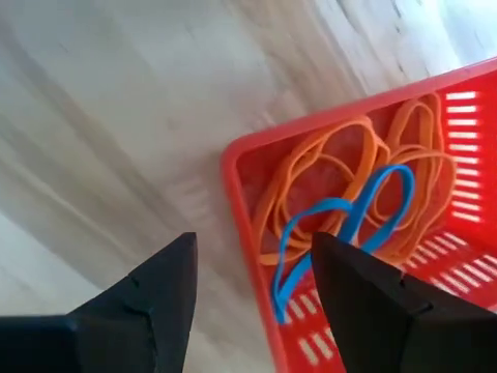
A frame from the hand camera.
How far apart are the fingertips and the red basket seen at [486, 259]? A rough figure will do.
0.15 m

